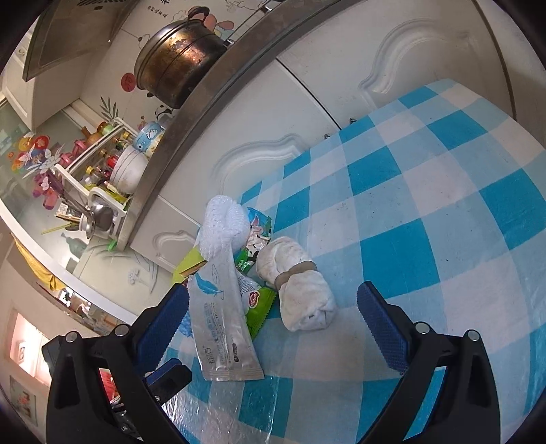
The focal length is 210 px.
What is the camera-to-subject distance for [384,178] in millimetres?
184

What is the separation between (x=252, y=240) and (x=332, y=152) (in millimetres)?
166

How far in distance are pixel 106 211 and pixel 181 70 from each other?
1.634 feet

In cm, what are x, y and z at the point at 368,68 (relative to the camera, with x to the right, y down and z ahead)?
(14.0, -23.5, 22.5)

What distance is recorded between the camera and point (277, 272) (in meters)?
0.17

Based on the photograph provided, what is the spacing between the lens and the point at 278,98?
287mm

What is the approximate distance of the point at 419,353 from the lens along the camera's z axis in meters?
0.05

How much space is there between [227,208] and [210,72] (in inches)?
8.15

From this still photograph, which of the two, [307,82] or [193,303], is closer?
[193,303]

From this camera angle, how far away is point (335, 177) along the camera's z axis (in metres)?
0.24

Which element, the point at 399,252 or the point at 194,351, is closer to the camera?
the point at 399,252

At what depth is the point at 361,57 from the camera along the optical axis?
21.3cm

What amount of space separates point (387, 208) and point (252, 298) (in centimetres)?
15.1

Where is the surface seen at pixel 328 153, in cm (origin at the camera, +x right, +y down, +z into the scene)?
(7.8, -10.5, 28.5)

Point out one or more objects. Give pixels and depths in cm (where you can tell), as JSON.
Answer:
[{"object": "white rack", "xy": [102, 191], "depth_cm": 48.3}, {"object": "white bowl", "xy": [127, 168], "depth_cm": 45.0}, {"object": "range hood", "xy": [71, 30]}, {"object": "large blackened cooking pot", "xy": [177, 57], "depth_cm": 34.6}]

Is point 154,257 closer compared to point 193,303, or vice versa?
point 193,303

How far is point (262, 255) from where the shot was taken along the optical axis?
0.625 ft

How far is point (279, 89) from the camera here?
0.28 metres
